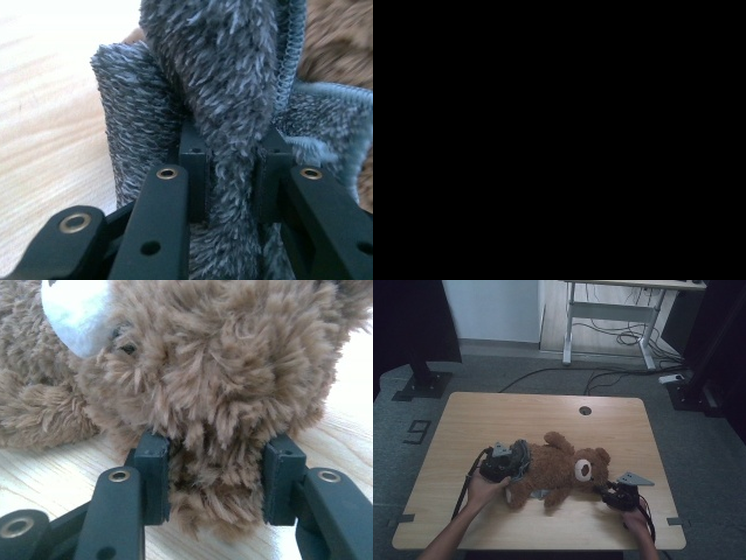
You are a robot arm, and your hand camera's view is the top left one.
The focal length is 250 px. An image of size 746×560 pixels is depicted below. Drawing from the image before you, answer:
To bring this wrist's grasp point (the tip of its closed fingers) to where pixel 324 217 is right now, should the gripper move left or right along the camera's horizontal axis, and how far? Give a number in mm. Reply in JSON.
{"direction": "right", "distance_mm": 18}

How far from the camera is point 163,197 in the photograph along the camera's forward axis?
0.07 metres

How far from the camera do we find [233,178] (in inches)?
3.38

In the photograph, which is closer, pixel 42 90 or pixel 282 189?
pixel 282 189

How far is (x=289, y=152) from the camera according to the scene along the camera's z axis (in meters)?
0.08

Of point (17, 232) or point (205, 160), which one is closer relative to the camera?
point (205, 160)

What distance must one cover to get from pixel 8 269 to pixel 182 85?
0.14m

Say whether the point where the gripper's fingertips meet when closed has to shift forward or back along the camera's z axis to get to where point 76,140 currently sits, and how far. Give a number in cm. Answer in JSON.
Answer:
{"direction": "forward", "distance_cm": 7.3}

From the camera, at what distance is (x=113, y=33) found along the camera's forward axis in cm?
23.6

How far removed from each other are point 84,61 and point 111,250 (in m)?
0.19

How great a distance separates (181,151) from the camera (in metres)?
0.08

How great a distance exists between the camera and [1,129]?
0.18 m

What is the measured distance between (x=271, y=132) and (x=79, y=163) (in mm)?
129

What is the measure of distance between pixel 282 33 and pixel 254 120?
0.05 metres

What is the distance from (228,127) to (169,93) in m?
0.03

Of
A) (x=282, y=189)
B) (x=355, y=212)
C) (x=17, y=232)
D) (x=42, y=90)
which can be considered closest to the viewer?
(x=355, y=212)

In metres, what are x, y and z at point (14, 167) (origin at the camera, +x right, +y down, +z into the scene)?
(-0.109, 0.018, 0.171)

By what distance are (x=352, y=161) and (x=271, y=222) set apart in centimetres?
4.3

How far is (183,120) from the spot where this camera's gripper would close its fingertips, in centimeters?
1.6

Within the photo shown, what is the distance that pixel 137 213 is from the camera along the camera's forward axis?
61 mm

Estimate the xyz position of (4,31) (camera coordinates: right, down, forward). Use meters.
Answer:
(-0.160, -0.096, 0.237)

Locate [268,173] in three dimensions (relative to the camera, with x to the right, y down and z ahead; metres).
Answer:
(0.027, 0.011, 0.081)

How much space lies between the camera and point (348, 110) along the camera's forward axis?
0.325 ft

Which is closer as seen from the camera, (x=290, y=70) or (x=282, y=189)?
(x=282, y=189)

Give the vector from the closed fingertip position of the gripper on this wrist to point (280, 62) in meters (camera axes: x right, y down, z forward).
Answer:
(0.029, -0.031, 0.005)

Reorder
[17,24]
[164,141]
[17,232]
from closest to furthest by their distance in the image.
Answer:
[164,141]
[17,232]
[17,24]

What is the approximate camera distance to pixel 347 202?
0.198 ft
